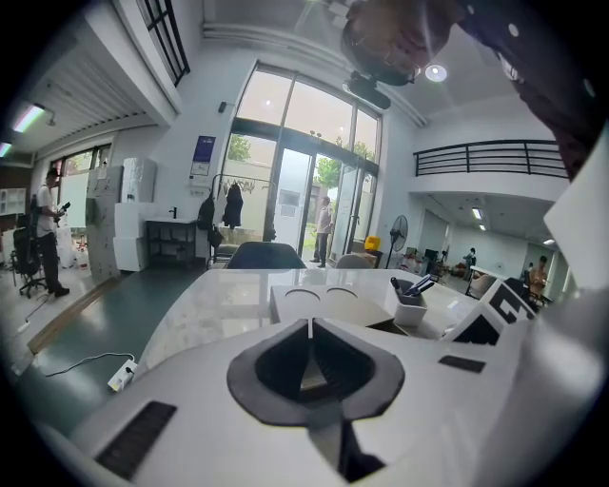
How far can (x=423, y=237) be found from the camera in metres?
4.120

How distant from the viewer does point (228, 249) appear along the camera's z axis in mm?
2488

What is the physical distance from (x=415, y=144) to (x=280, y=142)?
401.1 centimetres

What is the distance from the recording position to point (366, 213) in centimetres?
339.8

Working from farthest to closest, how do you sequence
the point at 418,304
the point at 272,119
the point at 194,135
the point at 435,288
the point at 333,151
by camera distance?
the point at 333,151, the point at 272,119, the point at 194,135, the point at 435,288, the point at 418,304

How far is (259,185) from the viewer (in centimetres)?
237.6

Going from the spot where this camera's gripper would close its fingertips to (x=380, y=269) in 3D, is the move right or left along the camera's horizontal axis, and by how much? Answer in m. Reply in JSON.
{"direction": "right", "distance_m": 0.441}

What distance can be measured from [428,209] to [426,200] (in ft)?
1.183

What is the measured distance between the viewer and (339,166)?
117.09 inches

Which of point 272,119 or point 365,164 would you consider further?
point 365,164

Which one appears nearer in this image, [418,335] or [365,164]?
[418,335]

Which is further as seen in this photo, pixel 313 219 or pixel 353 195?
pixel 313 219

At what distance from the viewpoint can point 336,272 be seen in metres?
0.681

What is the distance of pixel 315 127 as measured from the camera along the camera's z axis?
251.6 cm

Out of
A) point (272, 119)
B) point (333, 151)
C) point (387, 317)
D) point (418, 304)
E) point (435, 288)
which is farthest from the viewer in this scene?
point (333, 151)

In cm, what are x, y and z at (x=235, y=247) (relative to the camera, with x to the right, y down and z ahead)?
(-134.7, 3.9, 251.4)

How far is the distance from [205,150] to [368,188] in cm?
350.4

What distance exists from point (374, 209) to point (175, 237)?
13.373 feet

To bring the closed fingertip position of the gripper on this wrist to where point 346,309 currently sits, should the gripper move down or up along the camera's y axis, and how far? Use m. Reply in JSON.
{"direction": "down", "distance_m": 0.089}

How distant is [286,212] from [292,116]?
2.011 meters

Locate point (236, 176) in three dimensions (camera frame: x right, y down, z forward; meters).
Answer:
(-1.142, -1.116, 2.035)

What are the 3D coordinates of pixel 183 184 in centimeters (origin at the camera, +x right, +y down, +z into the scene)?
(-195.2, -97.0, 172.9)

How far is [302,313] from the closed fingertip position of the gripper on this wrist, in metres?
0.181

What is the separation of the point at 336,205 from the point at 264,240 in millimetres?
1744

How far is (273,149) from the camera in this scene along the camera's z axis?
239.3 centimetres

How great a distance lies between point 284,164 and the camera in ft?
8.251

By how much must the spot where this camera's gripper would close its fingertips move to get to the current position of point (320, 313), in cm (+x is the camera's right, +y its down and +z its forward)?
(1.8, 8.5, 16.5)
